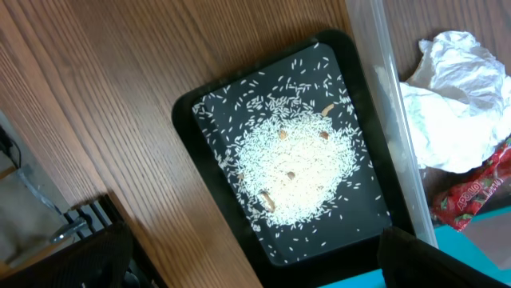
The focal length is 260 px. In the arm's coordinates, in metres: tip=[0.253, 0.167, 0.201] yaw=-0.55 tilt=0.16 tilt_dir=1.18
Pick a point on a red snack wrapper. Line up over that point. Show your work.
Red snack wrapper: pixel (458, 202)
Going straight down, the gripper lands at: (260, 121)
Offset right in the picture ≈ 0.211 m
Offset up in the picture ≈ -0.075 m
Picture right, in the arm's axes = (cos(yaw), sin(yaw)) = (cos(-0.55), sin(-0.55)) = (0.853, -0.523)
Picture up, in the arm's axes = (-sin(yaw), cos(yaw)) = (0.523, 0.853)
Move = offset right × picture right + offset up × picture up = 0.211 × (0.853, -0.523) + (-0.075) × (0.523, 0.853) = (0.141, -0.174) m
Goal = tip + move = (0.253, 0.167) + (0.141, -0.174) = (0.394, -0.007) m
Distance to move = √(0.141² + (-0.174)²) = 0.224 m
Lined up before the move (within 0.02 m)? 0.224 ≥ 0.02, so no
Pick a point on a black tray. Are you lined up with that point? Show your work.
Black tray: pixel (355, 230)
Going straight down, the gripper lands at: (260, 121)
Offset right in the picture ≈ 0.125 m
Offset up in the picture ≈ -0.140 m
Picture right, in the arm's axes = (cos(yaw), sin(yaw)) = (cos(-0.55), sin(-0.55)) = (0.853, -0.523)
Picture up, in the arm's axes = (-sin(yaw), cos(yaw)) = (0.523, 0.853)
Move = offset right × picture right + offset up × picture up = 0.125 × (0.853, -0.523) + (-0.140) × (0.523, 0.853) = (0.033, -0.185) m
Goal = tip + move = (0.253, 0.167) + (0.033, -0.185) = (0.286, -0.018) m
Distance to move = √(0.033² + (-0.185)²) = 0.188 m
Lined up (within 0.02 m)? 0.188 ≥ 0.02, so no
